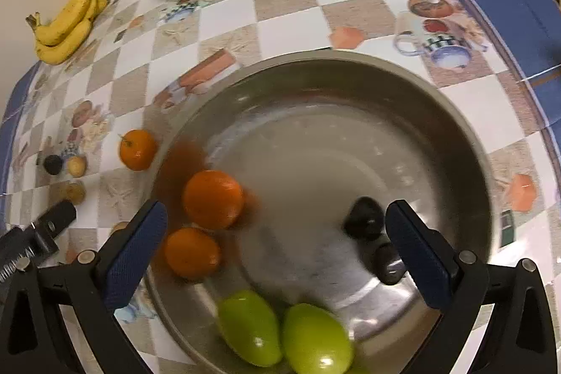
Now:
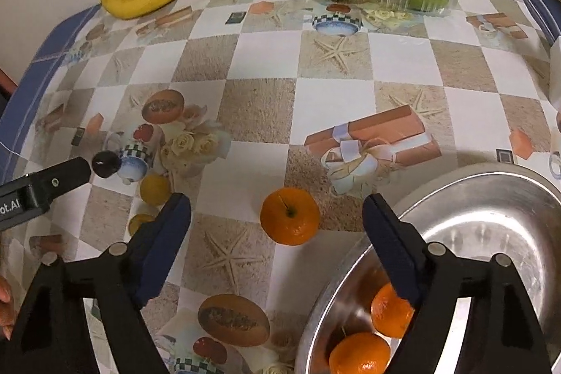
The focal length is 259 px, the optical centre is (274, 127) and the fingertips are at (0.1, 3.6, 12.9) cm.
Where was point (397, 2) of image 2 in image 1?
out of view
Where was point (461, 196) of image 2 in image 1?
[240, 97]
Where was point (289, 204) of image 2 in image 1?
[128, 139]
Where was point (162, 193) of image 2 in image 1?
[81, 167]
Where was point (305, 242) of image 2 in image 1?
[150, 164]
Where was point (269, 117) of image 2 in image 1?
[134, 94]
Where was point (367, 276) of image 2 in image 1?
[182, 173]
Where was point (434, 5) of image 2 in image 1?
out of view
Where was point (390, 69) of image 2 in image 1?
[213, 28]
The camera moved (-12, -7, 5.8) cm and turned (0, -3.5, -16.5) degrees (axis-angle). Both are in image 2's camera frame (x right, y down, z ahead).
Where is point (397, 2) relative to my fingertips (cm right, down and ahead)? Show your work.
Same point in image 1: out of view, so can't triangulate
Depth by eye ≈ 24.0 cm
Right of the camera ≈ 13.6 cm
Down from the camera ≈ -13.9 cm
Offset = (right, down, depth) − fingertips = (13.6, -13.9, 24.0) − (0.1, 3.6, 12.9) = (13.5, -17.5, 11.1) cm
Would closing now pinch that exact spot? no
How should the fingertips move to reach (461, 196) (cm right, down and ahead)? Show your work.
Same point in image 1: (240, 97)
Lens distortion: too large to triangulate
Depth by eye ≈ 13.1 cm
Right of the camera ≈ 12.0 cm
Down from the camera ≈ 4.4 cm
Offset = (right, down, depth) − fingertips = (12.0, 4.4, 13.1) − (0.1, 3.6, 12.9) = (11.9, 0.8, 0.2) cm
Would closing now pinch that exact spot? no
